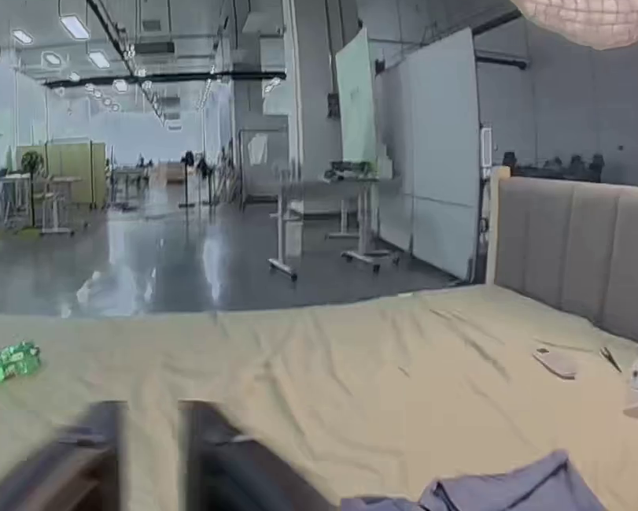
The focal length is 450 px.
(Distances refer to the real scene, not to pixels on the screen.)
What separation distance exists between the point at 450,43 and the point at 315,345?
288.3 cm

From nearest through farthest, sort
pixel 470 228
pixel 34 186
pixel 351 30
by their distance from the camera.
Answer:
pixel 470 228 < pixel 34 186 < pixel 351 30

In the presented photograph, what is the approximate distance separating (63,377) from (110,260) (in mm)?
3452

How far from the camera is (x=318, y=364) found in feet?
3.10

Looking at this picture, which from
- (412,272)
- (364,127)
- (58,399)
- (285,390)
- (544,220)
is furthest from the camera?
(364,127)

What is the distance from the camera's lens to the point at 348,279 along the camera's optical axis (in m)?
3.52

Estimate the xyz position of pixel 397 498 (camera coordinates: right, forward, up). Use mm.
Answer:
(125, 551, -313)

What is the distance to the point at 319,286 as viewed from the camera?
10.943 ft

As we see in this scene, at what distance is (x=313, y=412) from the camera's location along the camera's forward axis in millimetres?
757

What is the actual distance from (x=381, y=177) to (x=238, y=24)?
4.90 m

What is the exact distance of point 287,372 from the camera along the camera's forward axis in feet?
2.96

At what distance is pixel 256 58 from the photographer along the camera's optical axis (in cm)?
729.1

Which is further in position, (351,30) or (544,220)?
(351,30)

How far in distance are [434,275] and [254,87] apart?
508.1cm

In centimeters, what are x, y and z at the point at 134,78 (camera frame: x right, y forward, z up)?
(-295.8, 662.2, 298.9)

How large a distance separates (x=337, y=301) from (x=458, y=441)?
7.592 ft

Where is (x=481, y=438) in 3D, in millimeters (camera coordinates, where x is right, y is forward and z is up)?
(279, 684, -287)

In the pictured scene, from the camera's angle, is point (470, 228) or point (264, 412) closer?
point (264, 412)

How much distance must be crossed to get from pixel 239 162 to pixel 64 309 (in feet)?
16.91

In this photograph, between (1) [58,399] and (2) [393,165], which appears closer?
(1) [58,399]

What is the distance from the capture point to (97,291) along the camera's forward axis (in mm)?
2947

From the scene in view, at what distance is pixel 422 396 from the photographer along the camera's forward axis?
0.82m

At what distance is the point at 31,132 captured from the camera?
6.24m
